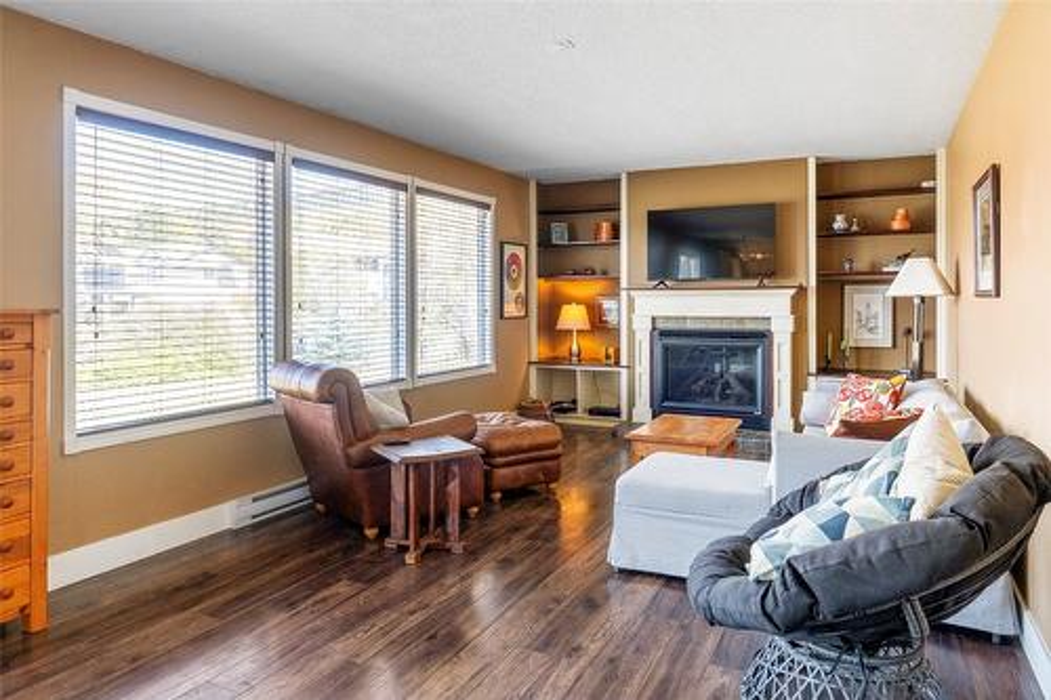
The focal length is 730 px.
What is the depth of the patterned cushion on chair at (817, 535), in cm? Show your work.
Edges: (745, 568), (911, 499)
True size ≈ 42.5 cm
Size in the image = √((911 - 745)² + (568 - 499)²) = 180 px
Distance from the camera = focal length · true size / size in the image = 730 · 42.5 / 180 = 172.4 cm
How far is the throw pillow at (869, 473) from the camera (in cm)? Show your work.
Edges: (818, 501), (907, 446)
True size ≈ 29.0 cm
Size in the image = √((907 - 818)² + (501 - 446)²) = 105 px
Distance from the camera = focal length · true size / size in the image = 730 · 29.0 / 105 = 201.6 cm
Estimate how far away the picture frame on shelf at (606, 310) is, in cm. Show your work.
Edges: (607, 295), (607, 328)
True size ≈ 32.9 cm
Size in the image = 328 - 295 = 33 px
Distance from the camera = focal length · true size / size in the image = 730 · 32.9 / 33 = 727.8 cm
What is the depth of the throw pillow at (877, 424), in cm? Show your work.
Edges: (831, 432), (914, 421)
True size ≈ 34.2 cm
Size in the image = √((914 - 831)² + (432 - 421)²) = 84 px
Distance from the camera = focal length · true size / size in the image = 730 · 34.2 / 84 = 297.2 cm
